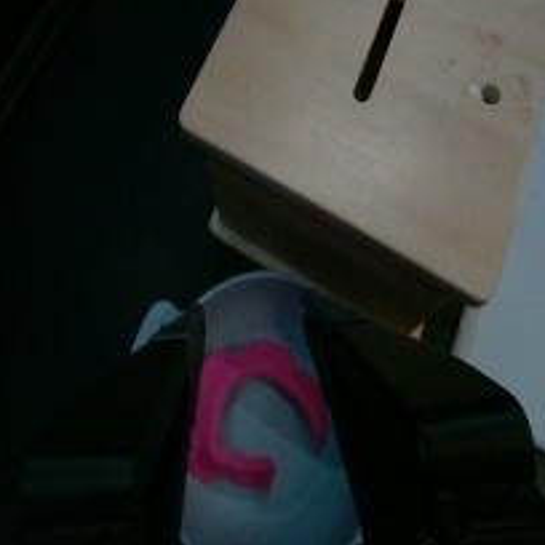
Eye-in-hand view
Comparing the spot at pixel x=519, y=490 and the spot at pixel x=73, y=249, the more distant object is the spot at pixel x=73, y=249.
The estimated distance from the spot at pixel x=514, y=388 to the spot at pixel x=519, y=490 is 20 centimeters.
Going straight from the spot at pixel x=156, y=423 to the spot at pixel x=207, y=452 covers 17 centimeters.
The camera is separated from the spot at pixel x=57, y=297 by 27 centimeters.
From where the picture was taken, the spot at pixel x=207, y=252 is about 27 centimeters away.
The spot at pixel x=207, y=452 lies at roughly 24 centimeters from the camera.
The camera sees the spot at pixel x=514, y=388 at a depth of 25 centimeters.
